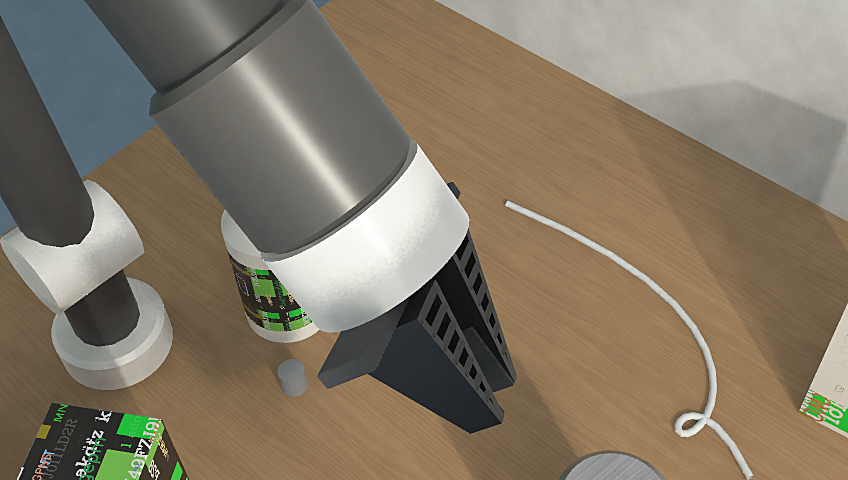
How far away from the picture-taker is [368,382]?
30.84 inches

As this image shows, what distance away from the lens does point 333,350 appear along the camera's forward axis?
330mm

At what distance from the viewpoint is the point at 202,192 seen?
35.60 inches

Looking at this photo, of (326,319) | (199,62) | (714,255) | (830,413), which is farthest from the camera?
(714,255)

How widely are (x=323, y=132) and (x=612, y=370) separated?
0.51 m

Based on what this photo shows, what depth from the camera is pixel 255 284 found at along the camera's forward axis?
75.4 centimetres

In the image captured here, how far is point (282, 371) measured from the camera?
2.521 feet

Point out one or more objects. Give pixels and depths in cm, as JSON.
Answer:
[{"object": "cylinder", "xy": [292, 377], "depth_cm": 76.5}]

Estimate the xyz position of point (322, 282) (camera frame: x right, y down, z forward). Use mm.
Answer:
(-30, 13, 328)

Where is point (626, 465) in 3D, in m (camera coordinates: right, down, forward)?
(0.111, 0.124, 0.601)

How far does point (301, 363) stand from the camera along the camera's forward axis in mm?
772

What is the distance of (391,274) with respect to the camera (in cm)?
32.6

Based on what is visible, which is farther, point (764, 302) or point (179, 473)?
point (764, 302)

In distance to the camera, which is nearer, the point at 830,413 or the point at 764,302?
the point at 830,413

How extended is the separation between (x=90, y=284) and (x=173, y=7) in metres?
0.44

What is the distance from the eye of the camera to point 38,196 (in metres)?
0.66

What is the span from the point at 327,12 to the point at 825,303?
52.5cm

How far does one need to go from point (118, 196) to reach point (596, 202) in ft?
1.29
